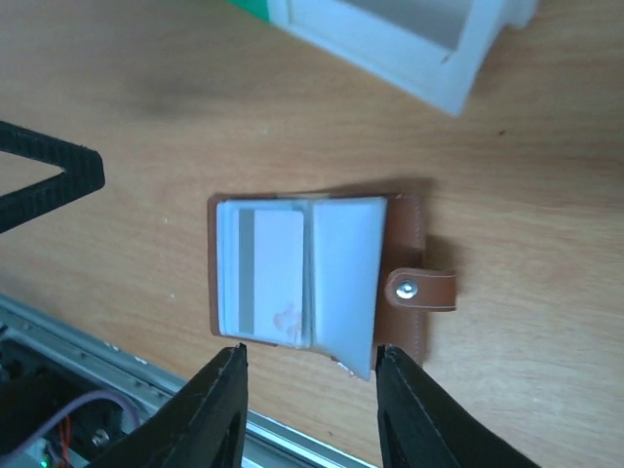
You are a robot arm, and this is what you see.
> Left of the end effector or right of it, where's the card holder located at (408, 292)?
Measured against the claw, the card holder located at (408, 292) lies right.
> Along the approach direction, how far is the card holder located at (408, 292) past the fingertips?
Only counting the approach direction, the card holder located at (408, 292) is forward of the fingertip plane by 8.7 cm.
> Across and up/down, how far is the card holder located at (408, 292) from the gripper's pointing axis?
To center the card holder located at (408, 292) on the tool axis, the gripper moves 4.7 cm to the right and 3.8 cm down.
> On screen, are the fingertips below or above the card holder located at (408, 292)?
In the picture, the fingertips are below the card holder located at (408, 292).
